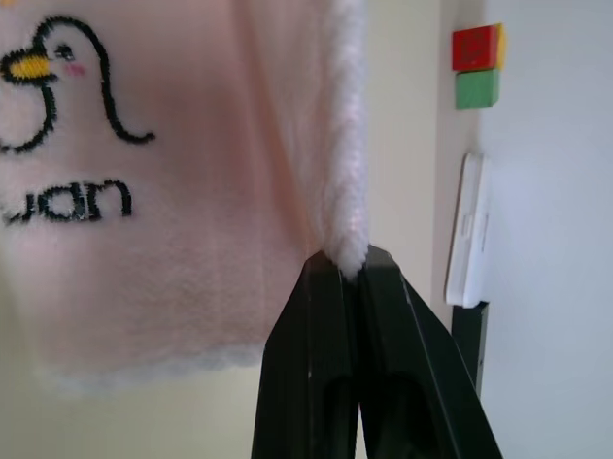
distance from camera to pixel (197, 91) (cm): 13
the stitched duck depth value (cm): 11
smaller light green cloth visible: No.
